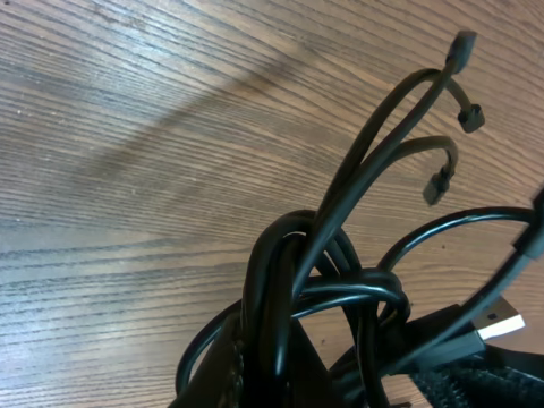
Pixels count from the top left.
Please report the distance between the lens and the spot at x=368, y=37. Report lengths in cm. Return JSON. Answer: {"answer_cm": 30.3}
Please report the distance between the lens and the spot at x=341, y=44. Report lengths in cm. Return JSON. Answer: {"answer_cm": 29.3}
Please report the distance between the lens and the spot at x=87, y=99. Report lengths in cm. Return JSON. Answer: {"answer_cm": 22.2}
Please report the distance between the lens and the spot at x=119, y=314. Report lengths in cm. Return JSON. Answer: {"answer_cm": 27.2}
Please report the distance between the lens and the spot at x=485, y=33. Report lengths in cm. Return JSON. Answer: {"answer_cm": 36.7}
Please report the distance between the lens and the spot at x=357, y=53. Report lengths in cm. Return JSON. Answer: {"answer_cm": 30.3}
